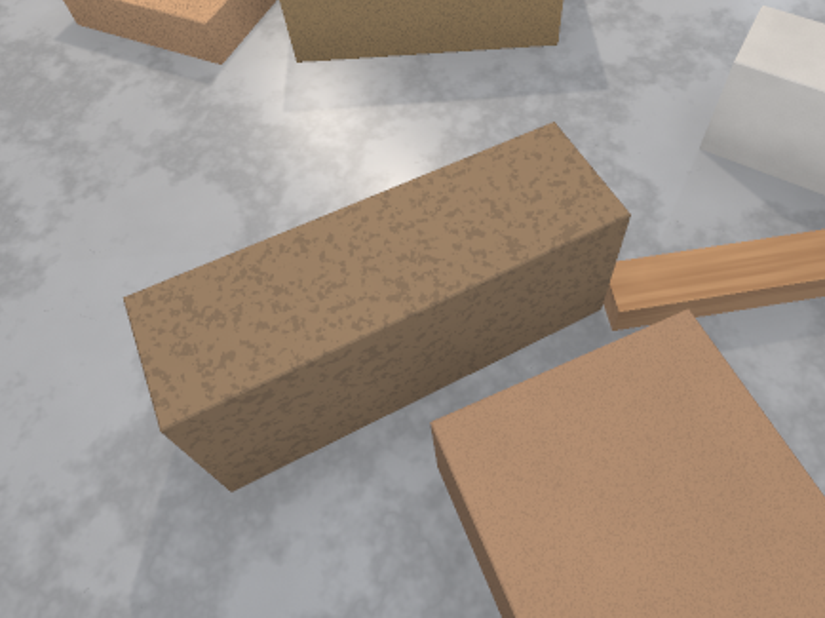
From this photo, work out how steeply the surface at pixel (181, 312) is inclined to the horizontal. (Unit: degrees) 0
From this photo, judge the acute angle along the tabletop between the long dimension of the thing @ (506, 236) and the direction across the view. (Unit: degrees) 25
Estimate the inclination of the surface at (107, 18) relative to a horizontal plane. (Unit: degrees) 90
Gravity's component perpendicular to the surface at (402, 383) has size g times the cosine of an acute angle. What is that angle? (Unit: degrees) 90
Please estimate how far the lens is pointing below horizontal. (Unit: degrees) 61
